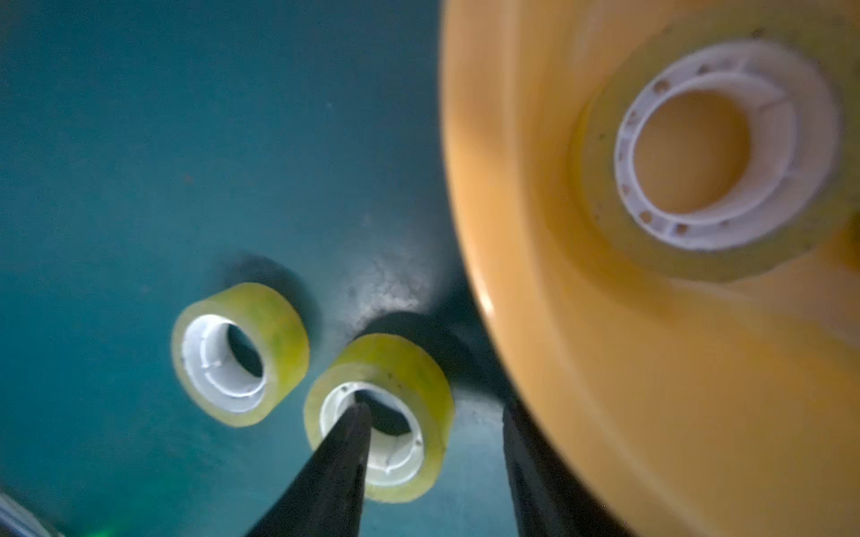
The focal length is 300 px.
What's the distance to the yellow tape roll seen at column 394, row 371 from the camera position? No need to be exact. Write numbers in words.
nine centimetres

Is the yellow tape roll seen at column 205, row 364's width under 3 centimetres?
nope

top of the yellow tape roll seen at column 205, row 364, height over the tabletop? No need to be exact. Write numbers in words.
two centimetres

